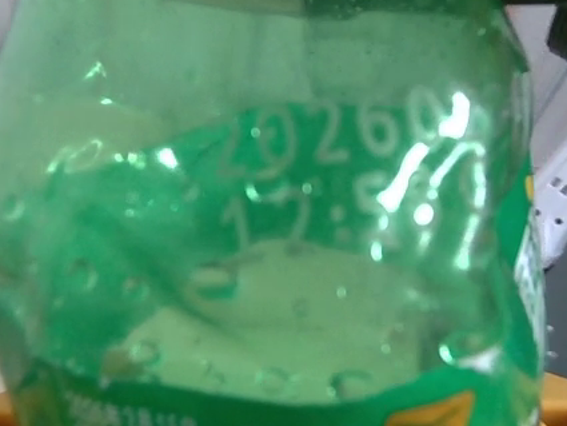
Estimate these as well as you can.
Does the camera see the spot at pixel (563, 233) at a greater distance than the spot at pixel (547, 277)? No.
Which one is closer to the lens, the spot at pixel (539, 136) or the spot at pixel (558, 250), in this image? Answer in a sentence. Measured from the camera, the closer of the spot at pixel (539, 136) and the spot at pixel (558, 250) is the spot at pixel (558, 250).
How far apart, point to point, are the spot at pixel (539, 136) and the spot at pixel (558, 250), in metres? Roughly is fine. Answer in a sentence. distance from the spot at pixel (539, 136) to the spot at pixel (558, 250) is roughly 0.37 m
